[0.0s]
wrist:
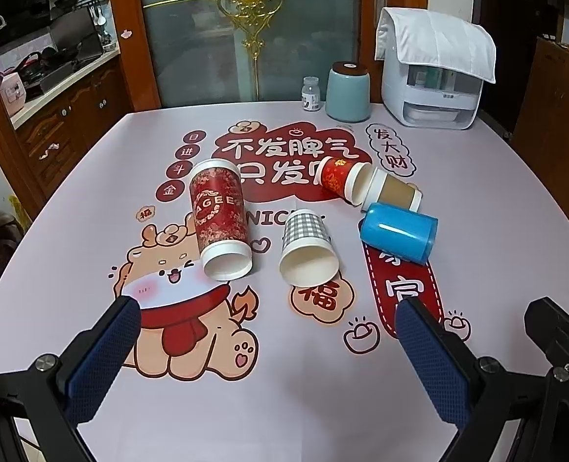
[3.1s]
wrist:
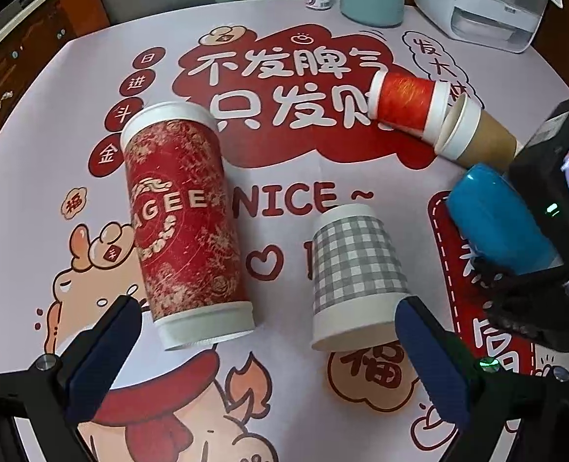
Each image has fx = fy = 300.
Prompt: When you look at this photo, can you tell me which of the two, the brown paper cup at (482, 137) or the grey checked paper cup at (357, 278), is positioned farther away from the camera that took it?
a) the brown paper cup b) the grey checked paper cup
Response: a) the brown paper cup

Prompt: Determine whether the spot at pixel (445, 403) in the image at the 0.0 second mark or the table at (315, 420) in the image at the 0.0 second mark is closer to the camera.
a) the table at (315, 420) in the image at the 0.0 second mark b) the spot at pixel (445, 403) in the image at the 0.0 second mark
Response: b) the spot at pixel (445, 403) in the image at the 0.0 second mark

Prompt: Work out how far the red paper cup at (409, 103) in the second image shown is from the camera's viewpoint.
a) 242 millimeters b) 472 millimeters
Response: a) 242 millimeters

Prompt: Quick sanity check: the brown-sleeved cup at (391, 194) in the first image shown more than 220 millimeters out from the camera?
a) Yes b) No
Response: a) Yes

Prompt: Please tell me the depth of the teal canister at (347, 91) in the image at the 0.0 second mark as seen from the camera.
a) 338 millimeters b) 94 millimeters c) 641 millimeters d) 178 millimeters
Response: c) 641 millimeters

